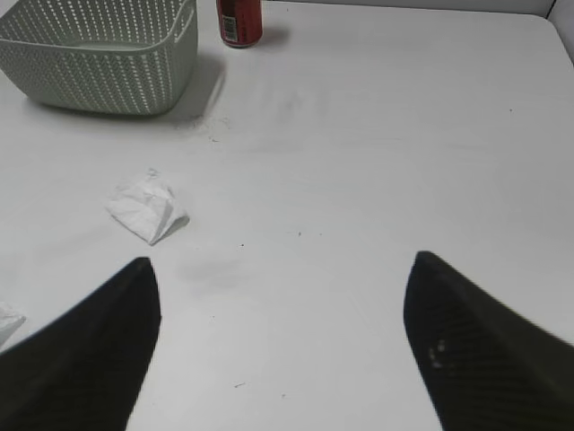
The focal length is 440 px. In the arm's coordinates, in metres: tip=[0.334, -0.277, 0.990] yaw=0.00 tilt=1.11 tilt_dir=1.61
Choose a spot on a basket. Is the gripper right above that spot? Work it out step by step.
Basket: pixel (94, 56)
Spot straight below the gripper: below the picture
Error right in the picture ≈ -0.173 m
Error up in the picture ≈ 0.297 m
Picture right, in the arm's axes = (cos(yaw), sin(yaw)) = (cos(0.00), sin(0.00)) = (1.000, 0.000)
Picture up, in the arm's axes = (-sin(yaw), cos(yaw)) = (0.000, 1.000)
Move = error right × picture right + error up × picture up = -0.173 × (1.000, 0.000) + 0.297 × (0.000, 1.000) = (-0.173, 0.297) m
Target = tip + move = (0.334, -0.277) + (-0.173, 0.297) = (0.161, 0.020) m
Distance to move = √((-0.173)² + 0.297²) = 0.344 m
Lined up (within 0.02 m)? 0.344 ≥ 0.02, so no
